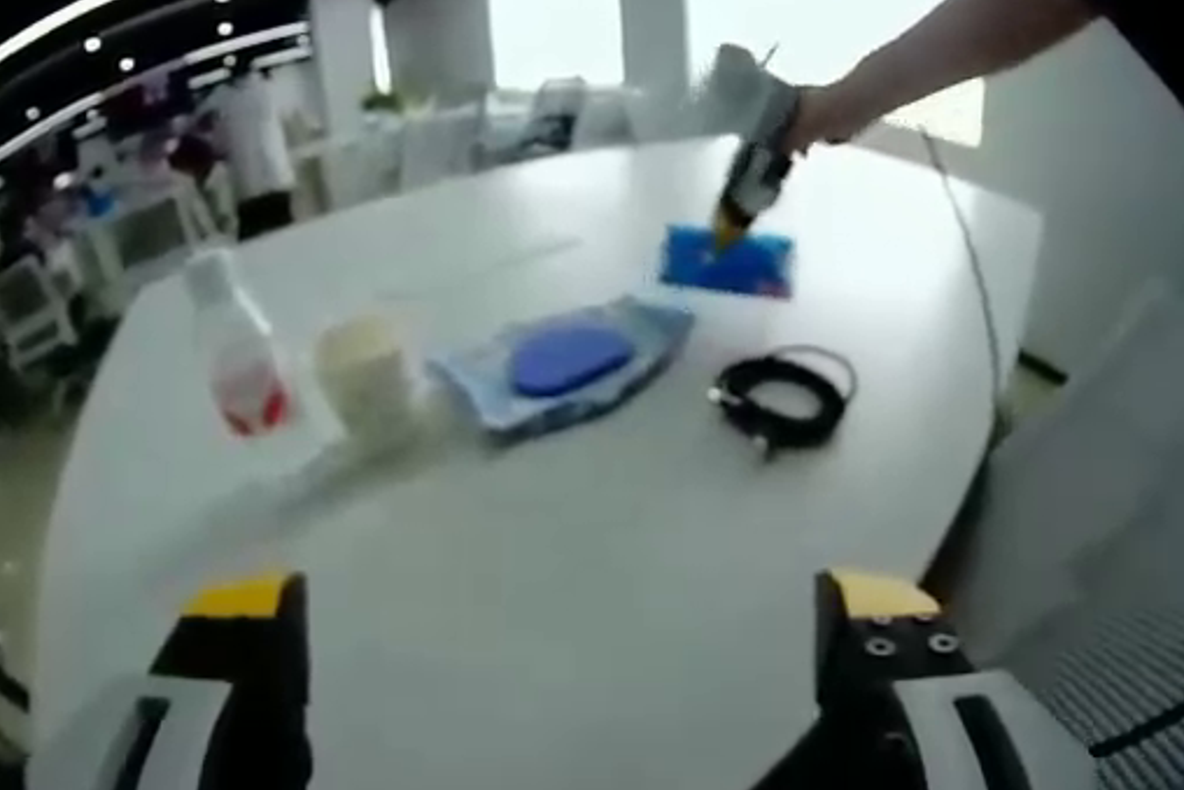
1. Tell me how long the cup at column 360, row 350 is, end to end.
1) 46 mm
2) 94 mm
2)
